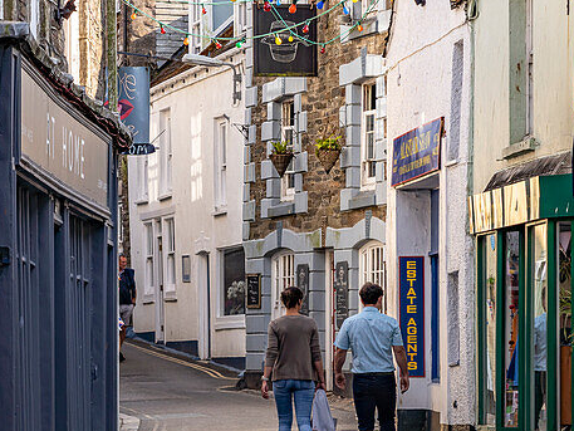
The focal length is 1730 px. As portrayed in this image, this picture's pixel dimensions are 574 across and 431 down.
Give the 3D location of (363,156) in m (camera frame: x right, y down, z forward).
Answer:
(1.40, -1.08, 31.72)

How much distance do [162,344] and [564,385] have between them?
88.9 ft

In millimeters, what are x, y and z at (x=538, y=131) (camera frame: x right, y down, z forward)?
(2529, -848, 17561)

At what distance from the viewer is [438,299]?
22485mm

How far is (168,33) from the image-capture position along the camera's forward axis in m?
45.5

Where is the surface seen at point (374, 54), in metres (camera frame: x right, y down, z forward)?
(1.53, -2.80, 30.31)

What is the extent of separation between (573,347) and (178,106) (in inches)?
1054

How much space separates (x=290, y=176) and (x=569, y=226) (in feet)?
60.2

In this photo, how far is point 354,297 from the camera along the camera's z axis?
104ft

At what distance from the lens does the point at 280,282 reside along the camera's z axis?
116 ft

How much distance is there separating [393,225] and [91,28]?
22.7 feet

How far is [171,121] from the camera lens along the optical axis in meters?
42.5

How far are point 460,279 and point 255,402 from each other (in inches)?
377

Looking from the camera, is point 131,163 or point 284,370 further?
point 131,163

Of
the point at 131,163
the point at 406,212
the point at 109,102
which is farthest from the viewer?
the point at 131,163

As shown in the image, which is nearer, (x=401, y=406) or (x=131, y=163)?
(x=401, y=406)

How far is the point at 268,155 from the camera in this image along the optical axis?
35.3 m

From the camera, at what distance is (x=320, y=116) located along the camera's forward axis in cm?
3309

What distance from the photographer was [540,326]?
17.2 metres

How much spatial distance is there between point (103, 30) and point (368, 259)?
1247 cm

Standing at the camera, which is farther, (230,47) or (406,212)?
(230,47)

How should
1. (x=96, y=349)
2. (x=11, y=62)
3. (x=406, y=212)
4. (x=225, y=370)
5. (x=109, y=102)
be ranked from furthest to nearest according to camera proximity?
(x=225, y=370) → (x=406, y=212) → (x=109, y=102) → (x=96, y=349) → (x=11, y=62)

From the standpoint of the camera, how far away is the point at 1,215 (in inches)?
465
